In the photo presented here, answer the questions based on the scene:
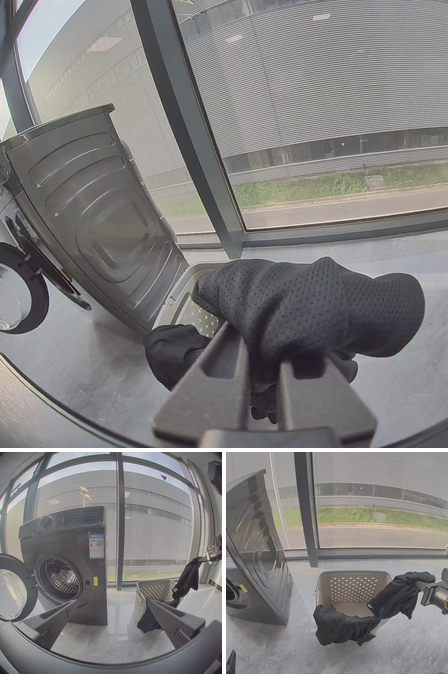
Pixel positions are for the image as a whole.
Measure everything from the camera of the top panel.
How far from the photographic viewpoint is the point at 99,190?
0.55 m

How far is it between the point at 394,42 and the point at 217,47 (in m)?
0.64

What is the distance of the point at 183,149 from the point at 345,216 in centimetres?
78.7

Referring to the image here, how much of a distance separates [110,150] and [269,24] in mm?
680

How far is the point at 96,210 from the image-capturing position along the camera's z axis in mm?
539

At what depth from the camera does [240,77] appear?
1.965 ft

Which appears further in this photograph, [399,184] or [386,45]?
[399,184]

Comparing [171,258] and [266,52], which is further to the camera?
[171,258]

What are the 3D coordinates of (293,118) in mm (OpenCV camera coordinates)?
(253, -397, 635)

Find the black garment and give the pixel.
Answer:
(310,302)

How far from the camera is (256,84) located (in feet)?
1.96

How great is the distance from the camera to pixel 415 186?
0.60 m

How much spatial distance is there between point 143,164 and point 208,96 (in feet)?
1.70

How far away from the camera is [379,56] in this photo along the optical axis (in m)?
0.37

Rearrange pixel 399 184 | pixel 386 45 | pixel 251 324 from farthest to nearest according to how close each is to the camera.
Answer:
pixel 399 184 > pixel 386 45 > pixel 251 324

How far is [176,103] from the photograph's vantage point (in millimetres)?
599

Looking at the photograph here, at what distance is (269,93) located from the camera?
603 mm

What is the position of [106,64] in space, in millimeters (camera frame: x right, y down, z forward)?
(-601, -727, 689)
